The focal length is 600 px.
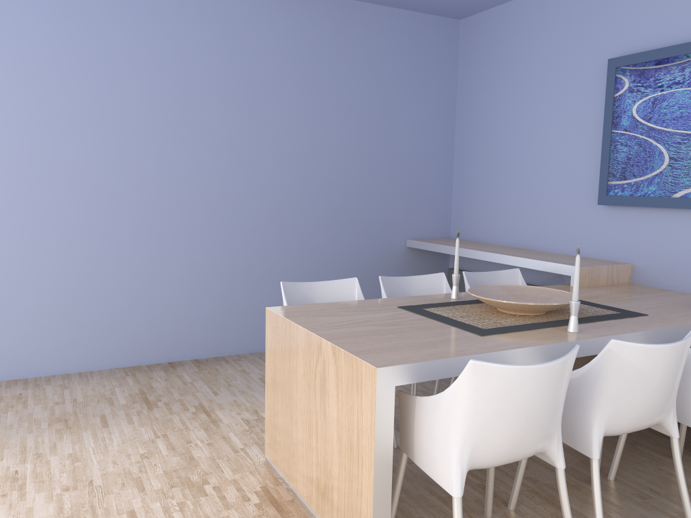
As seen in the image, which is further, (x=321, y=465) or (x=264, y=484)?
(x=264, y=484)

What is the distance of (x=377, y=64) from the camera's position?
4756mm

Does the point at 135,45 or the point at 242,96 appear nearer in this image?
the point at 135,45

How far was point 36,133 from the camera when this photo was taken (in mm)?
3722

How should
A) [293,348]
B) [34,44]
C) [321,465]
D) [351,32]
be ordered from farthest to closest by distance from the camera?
[351,32] > [34,44] > [293,348] > [321,465]

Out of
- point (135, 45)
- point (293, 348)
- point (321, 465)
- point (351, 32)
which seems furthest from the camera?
point (351, 32)

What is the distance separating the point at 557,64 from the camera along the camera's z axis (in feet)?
13.6

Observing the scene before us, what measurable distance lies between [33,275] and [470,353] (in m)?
2.99

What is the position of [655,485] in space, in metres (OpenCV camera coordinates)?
(1.36, 1.00, 2.63)

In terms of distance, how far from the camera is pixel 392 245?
502 centimetres

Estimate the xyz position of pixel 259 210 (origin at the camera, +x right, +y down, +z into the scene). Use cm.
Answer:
(-64, -36, 445)

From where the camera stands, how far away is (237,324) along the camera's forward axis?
4471mm

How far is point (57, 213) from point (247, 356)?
1.64m

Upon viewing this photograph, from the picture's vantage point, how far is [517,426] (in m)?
1.79

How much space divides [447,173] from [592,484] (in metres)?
3.49

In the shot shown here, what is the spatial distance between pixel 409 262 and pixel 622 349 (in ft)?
10.4

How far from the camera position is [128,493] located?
2.46 metres

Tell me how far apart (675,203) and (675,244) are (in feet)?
0.82

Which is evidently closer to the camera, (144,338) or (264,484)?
(264,484)

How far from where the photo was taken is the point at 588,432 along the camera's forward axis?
81.4 inches

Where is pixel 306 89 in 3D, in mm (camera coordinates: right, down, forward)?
(-292, -1279, 4508)

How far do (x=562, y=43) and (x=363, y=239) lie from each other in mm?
2040

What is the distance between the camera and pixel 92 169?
3.89 m
